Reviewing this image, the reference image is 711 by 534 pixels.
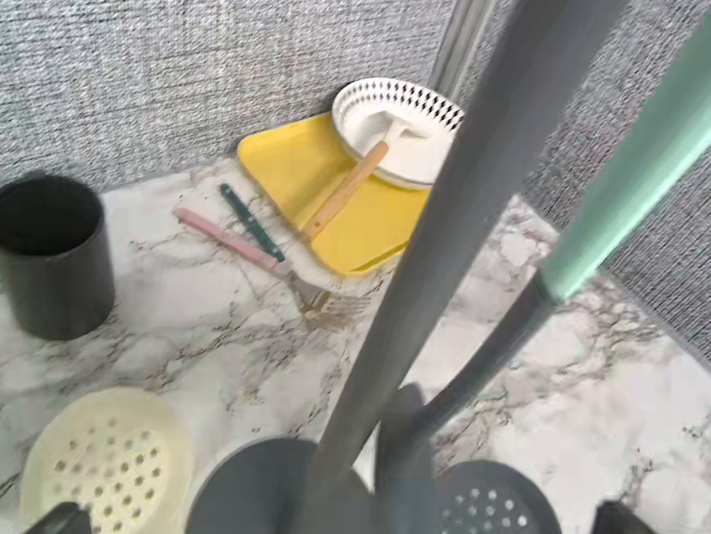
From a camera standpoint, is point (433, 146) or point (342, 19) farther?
point (433, 146)

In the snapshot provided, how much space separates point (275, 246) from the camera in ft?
1.635

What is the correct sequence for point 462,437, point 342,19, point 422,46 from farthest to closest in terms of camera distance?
point 422,46
point 342,19
point 462,437

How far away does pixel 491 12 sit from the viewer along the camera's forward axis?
68.1cm

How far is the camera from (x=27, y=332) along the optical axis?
0.386 m

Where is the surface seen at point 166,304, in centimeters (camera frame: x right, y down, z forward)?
(-16.4, 3.0, 43.7)

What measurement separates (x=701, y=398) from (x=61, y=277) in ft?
1.941

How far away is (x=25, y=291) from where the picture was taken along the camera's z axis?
0.345m

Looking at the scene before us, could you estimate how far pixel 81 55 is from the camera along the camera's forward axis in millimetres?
425

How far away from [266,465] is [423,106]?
1.538 ft

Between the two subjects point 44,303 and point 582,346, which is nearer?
point 44,303

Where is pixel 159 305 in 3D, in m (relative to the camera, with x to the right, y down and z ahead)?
(-0.169, 0.030, 0.433)

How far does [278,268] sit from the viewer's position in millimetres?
487

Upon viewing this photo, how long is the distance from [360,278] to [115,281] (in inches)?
8.89

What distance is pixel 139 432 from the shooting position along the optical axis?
0.342 metres

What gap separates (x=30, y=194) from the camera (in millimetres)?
366

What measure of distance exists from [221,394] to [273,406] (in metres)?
0.043

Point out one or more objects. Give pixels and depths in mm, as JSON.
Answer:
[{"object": "pole", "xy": [454, 214], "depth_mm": 124}]
